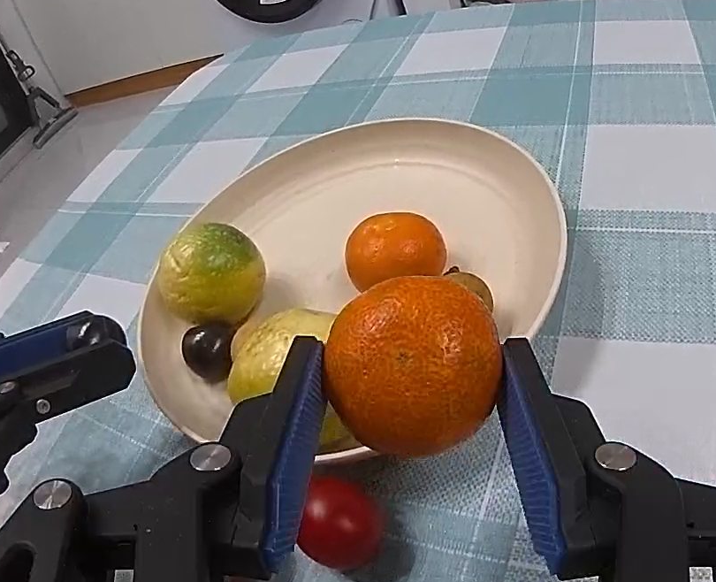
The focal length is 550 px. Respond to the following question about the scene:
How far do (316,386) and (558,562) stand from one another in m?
0.063

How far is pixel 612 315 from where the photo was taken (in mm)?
196

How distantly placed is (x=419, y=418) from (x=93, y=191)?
0.421 m

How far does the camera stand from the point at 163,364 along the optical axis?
0.231 meters

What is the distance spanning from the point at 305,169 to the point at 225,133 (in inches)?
5.70

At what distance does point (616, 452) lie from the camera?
0.079 meters

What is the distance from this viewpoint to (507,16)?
40.8cm

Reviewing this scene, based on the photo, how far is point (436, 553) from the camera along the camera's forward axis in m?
0.161

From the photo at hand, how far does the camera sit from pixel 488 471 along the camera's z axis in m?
0.174

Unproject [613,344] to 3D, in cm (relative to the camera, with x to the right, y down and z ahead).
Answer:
(9.5, 2.2, 18.8)

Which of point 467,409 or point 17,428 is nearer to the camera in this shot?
point 467,409

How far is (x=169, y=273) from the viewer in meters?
0.232

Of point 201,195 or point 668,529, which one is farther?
point 201,195

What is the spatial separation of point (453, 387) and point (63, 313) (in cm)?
30.4

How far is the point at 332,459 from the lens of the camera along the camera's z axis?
0.166m

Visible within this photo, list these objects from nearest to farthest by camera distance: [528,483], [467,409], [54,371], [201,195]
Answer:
[528,483], [467,409], [54,371], [201,195]

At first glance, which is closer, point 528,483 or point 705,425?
point 528,483

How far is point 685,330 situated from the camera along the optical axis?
0.588 ft

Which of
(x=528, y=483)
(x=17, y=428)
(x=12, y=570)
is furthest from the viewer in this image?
(x=17, y=428)

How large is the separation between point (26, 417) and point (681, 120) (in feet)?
1.096

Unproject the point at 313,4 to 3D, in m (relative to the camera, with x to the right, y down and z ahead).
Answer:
(-0.132, -0.749, 1.292)

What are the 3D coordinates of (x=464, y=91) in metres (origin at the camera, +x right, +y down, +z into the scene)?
(0.071, -0.134, 0.343)

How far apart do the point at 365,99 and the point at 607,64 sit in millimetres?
176
